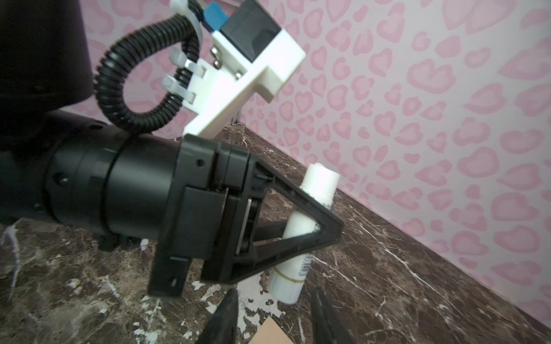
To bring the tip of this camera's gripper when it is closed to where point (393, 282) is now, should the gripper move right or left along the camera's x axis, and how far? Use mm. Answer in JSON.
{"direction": "right", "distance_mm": 269}

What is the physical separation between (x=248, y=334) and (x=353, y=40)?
0.695 m

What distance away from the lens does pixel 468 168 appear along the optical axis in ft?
1.589

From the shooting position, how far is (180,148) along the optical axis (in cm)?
7.4

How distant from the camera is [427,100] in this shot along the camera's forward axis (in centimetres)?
49.6

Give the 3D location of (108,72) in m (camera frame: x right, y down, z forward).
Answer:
(-0.069, -0.039, 0.081)

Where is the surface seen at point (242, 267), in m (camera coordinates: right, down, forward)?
(-0.017, 0.048, 0.105)

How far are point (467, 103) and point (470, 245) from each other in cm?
35.5

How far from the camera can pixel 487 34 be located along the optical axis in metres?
0.413

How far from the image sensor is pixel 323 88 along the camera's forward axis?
2.097ft

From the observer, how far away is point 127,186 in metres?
0.091

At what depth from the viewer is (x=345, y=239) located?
49.3 cm

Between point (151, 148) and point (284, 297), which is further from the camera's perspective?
point (284, 297)

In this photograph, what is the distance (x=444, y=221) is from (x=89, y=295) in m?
0.793

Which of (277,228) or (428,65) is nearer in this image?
(277,228)

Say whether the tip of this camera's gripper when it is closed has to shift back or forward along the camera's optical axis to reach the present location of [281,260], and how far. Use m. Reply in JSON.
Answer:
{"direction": "forward", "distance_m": 0.020}

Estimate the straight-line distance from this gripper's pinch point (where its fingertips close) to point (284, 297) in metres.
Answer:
0.047

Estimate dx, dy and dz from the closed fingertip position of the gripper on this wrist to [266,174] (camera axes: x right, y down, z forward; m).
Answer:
(-0.003, -0.049, 0.011)

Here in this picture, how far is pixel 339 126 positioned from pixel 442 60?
281 mm

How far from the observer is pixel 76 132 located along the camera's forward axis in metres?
0.093

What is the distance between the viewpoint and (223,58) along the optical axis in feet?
0.375

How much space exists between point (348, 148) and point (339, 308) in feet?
1.447

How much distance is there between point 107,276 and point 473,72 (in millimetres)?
810

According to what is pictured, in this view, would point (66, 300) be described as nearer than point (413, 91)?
Yes

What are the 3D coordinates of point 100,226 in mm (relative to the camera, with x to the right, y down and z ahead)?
(-84, 25, 94)

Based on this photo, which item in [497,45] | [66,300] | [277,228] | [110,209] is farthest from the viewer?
[497,45]

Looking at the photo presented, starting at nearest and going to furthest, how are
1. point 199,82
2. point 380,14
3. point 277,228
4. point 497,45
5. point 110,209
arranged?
point 110,209 < point 199,82 < point 277,228 < point 497,45 < point 380,14
